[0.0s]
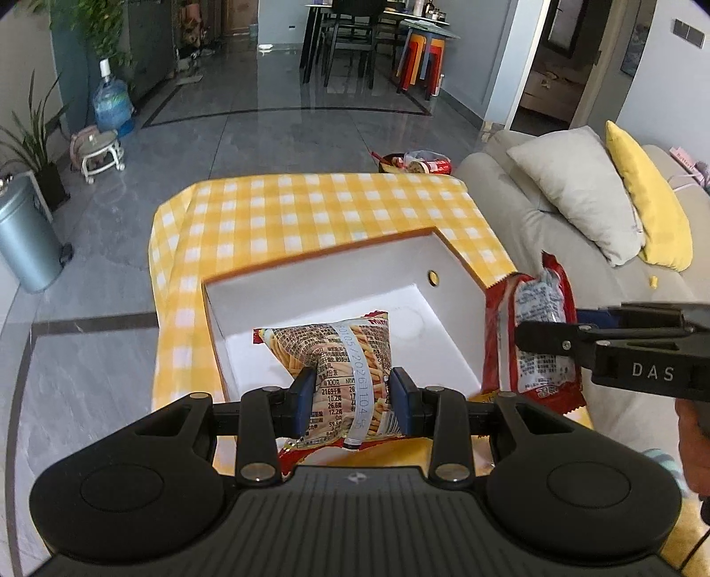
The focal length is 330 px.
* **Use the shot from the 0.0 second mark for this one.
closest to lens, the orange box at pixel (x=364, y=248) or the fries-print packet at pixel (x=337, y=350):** fries-print packet
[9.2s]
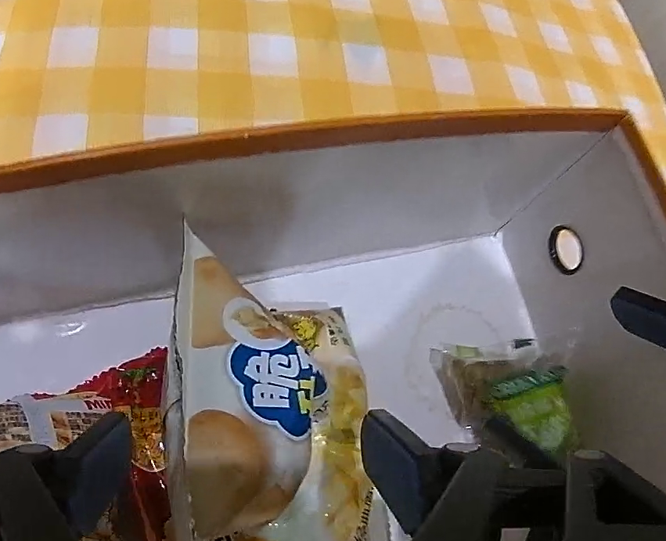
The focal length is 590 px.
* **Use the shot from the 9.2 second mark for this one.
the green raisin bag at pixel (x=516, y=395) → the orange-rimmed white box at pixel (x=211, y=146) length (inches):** 6.5
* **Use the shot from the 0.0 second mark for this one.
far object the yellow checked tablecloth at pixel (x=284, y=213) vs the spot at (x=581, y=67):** spot at (x=581, y=67)
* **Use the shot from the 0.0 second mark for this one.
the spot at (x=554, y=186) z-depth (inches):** 26.6
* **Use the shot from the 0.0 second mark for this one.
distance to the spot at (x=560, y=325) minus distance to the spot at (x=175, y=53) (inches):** -88.4
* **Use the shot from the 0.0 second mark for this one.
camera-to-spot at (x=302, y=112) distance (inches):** 75.8
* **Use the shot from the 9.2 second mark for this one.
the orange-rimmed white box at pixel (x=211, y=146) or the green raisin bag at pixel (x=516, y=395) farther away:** green raisin bag
